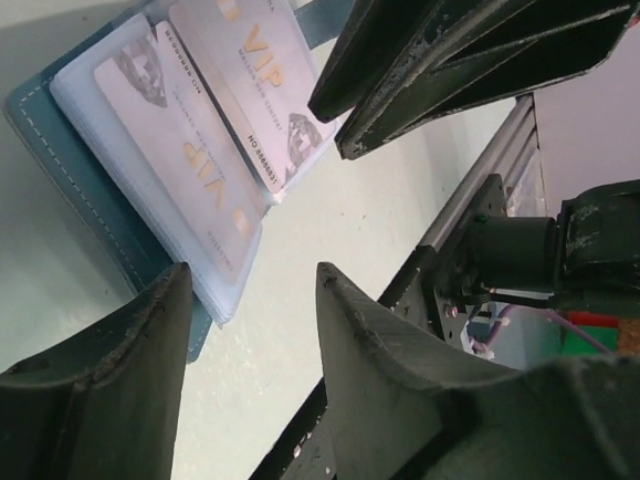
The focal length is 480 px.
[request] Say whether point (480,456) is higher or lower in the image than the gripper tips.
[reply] lower
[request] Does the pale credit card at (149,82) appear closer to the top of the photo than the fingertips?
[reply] yes
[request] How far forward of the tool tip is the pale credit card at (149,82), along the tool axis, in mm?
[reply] 50 millimeters
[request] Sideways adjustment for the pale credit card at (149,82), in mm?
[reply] 33 millimeters left
